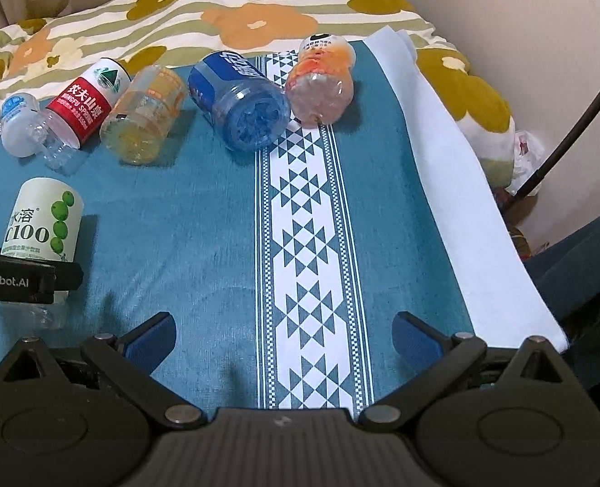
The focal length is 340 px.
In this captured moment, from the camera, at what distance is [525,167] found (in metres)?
0.647

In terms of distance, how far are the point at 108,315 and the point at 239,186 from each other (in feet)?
0.484

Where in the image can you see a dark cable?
(594,110)

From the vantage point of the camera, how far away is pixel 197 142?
300 millimetres

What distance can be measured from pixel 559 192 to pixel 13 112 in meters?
1.010

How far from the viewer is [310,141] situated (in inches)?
11.69

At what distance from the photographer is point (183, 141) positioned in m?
0.302

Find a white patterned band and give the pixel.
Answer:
(304,229)

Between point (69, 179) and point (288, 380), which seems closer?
point (288, 380)

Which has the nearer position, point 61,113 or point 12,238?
point 12,238

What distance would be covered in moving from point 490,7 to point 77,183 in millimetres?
1007

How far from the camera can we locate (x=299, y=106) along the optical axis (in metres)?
0.283

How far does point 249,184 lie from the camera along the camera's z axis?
0.275m

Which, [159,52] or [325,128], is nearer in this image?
[325,128]

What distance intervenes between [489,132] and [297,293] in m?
0.421

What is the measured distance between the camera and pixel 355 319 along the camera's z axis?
0.219 m

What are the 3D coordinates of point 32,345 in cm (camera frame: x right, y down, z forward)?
(-7.4, 2.8, 7.0)

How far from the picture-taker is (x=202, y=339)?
0.212 meters

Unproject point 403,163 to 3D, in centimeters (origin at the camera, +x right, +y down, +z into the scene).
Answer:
(9.2, -7.1, 28.5)
